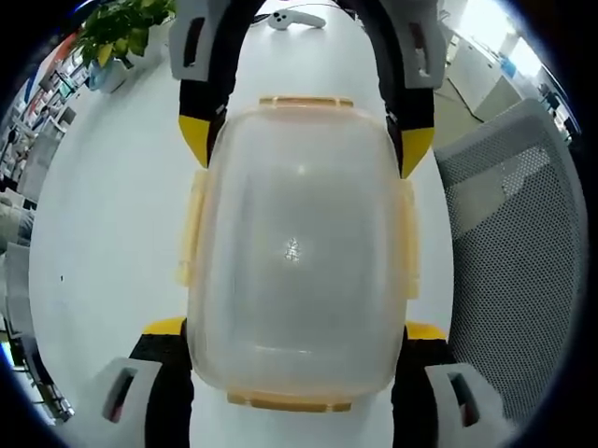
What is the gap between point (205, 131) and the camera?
0.087 meters

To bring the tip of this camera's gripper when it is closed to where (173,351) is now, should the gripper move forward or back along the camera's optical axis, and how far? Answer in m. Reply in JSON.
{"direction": "back", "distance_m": 0.063}

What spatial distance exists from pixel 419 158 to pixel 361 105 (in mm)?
157

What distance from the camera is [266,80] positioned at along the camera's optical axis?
21.3 cm

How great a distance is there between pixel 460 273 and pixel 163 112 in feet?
1.530

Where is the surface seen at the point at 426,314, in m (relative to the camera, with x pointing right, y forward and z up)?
(0.121, 0.143, -0.077)

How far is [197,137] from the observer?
9.0 cm

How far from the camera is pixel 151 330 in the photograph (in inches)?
2.68

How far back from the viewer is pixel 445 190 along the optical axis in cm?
19.4

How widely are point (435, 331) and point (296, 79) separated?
0.300 meters

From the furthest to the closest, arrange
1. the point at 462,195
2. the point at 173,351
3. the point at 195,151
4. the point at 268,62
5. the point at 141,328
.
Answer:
the point at 268,62 → the point at 462,195 → the point at 141,328 → the point at 195,151 → the point at 173,351

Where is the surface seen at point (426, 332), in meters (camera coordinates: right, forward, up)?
(0.064, 0.072, -0.050)

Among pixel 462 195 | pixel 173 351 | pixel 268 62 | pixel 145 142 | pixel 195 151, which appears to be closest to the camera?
pixel 173 351

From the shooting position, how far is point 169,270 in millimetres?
158

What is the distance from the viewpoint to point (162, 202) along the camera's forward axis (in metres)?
0.175

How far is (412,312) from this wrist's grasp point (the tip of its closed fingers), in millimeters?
111

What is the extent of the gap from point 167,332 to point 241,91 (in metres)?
0.275

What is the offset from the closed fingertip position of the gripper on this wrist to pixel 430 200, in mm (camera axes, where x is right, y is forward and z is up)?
(140, 44, 83)

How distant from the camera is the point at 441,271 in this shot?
15.2cm

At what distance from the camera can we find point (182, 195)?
0.573 feet

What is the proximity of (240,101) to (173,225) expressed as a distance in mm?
170

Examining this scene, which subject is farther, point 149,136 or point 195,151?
point 149,136

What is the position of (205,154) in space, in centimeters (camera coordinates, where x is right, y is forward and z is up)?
(-5.5, 10.4, 4.6)

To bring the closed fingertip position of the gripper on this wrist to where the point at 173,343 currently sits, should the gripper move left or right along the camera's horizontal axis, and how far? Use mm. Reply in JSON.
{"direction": "left", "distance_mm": 53}

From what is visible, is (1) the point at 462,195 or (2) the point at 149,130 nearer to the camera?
(1) the point at 462,195

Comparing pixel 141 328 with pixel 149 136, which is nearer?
pixel 141 328
